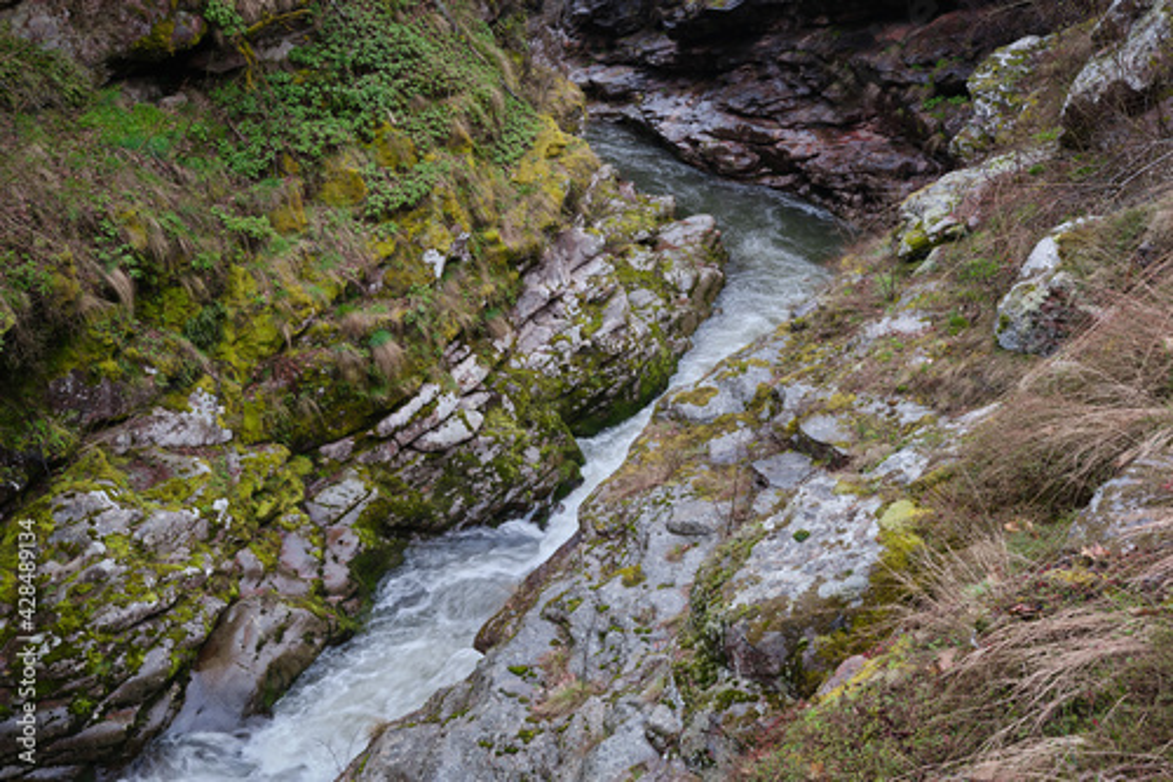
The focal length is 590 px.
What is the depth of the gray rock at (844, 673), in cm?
277.1
